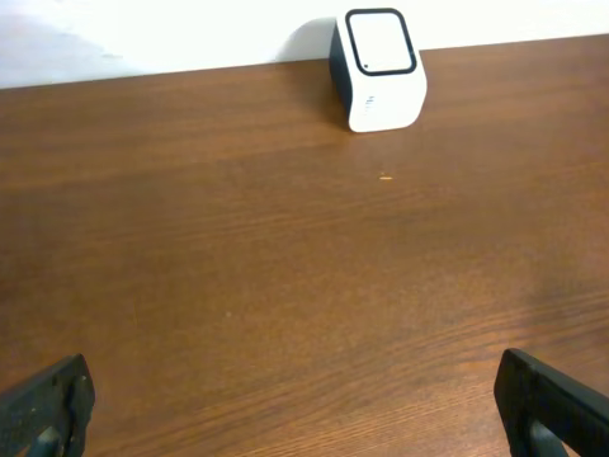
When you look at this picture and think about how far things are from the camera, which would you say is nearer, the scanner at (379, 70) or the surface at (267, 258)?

the surface at (267, 258)

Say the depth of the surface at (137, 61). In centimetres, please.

48.7 centimetres

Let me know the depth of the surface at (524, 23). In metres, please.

0.607 metres

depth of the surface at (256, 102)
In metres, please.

0.499 metres

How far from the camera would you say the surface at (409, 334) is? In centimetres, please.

37.0 centimetres

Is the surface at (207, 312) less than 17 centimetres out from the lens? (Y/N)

N

